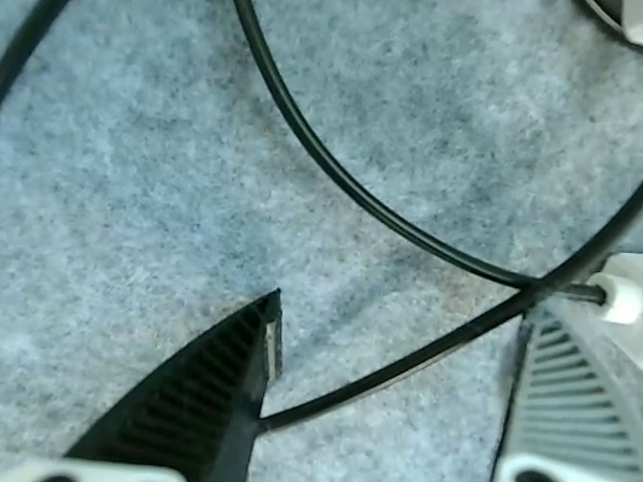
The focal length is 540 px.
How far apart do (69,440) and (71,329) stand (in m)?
0.029

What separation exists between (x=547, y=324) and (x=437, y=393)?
0.148ft

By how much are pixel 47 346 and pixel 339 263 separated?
69 millimetres

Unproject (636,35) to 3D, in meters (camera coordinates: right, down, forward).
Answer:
(0.064, -0.042, 0.112)

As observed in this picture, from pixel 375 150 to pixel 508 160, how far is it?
0.101ft

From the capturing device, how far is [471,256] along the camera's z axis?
0.426 feet

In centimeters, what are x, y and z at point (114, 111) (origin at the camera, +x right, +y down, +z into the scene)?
(-4.2, -2.6, 11.0)

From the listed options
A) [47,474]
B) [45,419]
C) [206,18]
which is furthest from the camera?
[45,419]

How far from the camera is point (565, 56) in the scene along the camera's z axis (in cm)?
11.9

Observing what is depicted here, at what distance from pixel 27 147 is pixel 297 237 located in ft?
0.193

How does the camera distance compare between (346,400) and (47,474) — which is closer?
(47,474)

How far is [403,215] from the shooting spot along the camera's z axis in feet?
0.409

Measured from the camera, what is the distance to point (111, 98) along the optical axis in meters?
0.109

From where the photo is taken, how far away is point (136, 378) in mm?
128

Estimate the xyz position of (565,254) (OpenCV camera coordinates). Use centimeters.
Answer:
(5.9, 0.3, 13.4)

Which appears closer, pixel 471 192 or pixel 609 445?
pixel 609 445

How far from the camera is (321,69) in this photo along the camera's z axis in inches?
4.45

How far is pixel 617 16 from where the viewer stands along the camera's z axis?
4.56 inches

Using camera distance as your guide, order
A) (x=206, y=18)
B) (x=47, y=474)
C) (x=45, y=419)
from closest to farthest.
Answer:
(x=47, y=474), (x=206, y=18), (x=45, y=419)

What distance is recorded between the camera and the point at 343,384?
0.135m

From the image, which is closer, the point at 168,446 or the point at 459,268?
the point at 168,446

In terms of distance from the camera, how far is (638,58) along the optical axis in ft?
0.400

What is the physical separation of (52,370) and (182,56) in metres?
0.076
